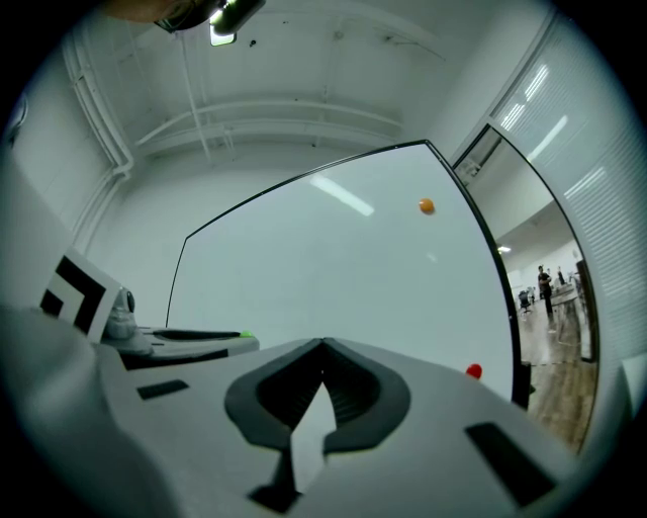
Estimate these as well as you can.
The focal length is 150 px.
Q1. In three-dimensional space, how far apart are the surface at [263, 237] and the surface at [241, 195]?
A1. 47.2 inches

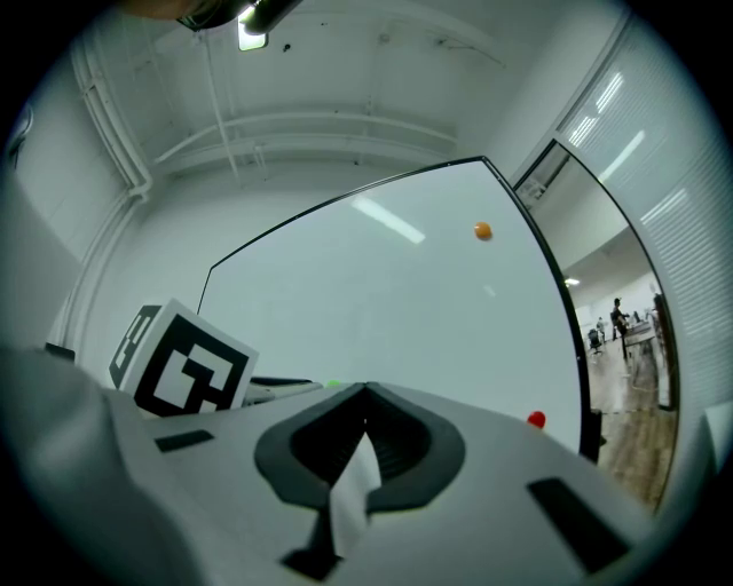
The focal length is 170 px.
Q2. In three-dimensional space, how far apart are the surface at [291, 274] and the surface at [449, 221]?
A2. 14.6 inches

